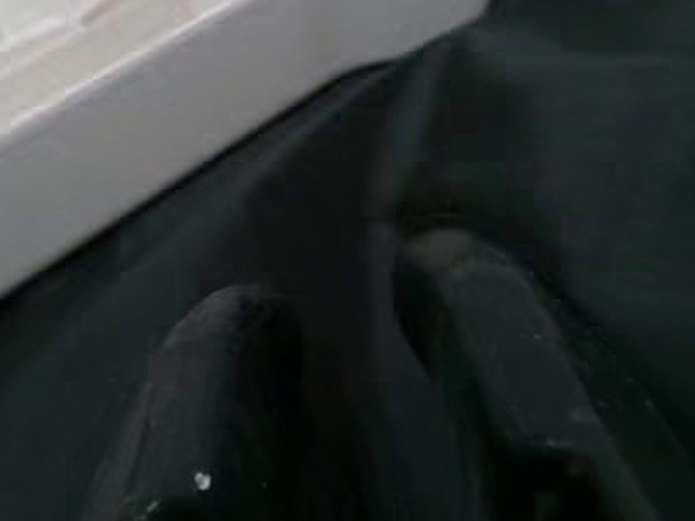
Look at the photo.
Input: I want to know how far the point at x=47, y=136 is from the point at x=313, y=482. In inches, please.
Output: 3.6 in
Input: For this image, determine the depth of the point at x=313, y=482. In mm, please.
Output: 88 mm
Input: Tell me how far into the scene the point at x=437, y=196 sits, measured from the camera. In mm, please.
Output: 114 mm
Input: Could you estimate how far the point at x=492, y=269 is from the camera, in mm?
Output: 80 mm
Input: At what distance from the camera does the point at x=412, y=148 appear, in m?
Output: 0.125 m
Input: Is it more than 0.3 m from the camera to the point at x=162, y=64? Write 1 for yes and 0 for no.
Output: 0
